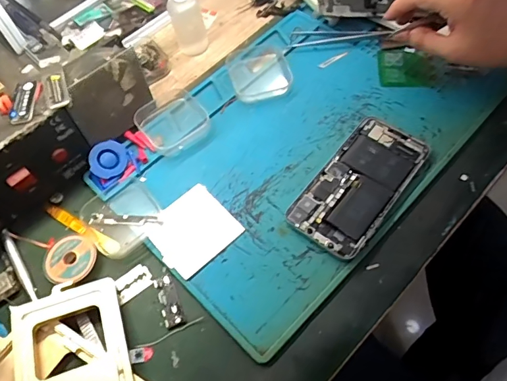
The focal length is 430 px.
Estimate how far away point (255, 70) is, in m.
0.452
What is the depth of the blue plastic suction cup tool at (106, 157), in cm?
41.2
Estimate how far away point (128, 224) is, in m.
0.382
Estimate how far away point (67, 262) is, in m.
0.364
